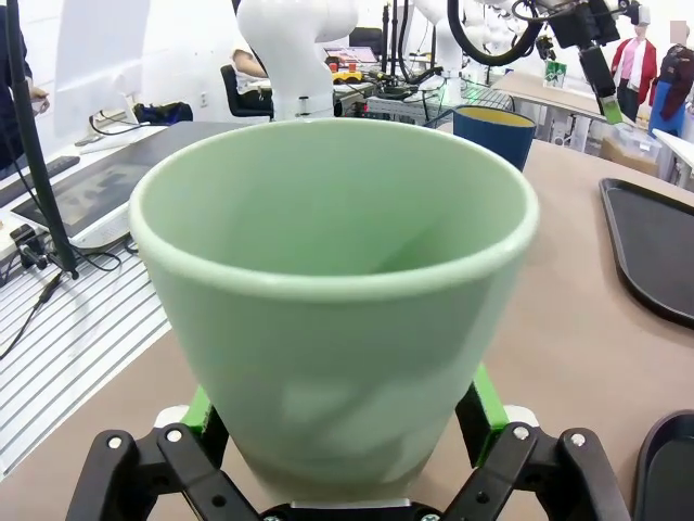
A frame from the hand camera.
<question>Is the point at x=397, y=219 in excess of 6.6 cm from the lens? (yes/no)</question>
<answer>Yes</answer>
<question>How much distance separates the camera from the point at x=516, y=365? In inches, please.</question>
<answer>9.6</answer>
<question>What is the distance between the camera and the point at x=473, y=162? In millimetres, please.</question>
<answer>98</answer>
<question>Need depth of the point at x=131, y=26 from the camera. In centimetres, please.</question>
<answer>92.9</answer>
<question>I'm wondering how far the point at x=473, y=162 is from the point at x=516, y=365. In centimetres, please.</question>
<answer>19.1</answer>
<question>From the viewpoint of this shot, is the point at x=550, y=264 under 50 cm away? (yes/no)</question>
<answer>Yes</answer>
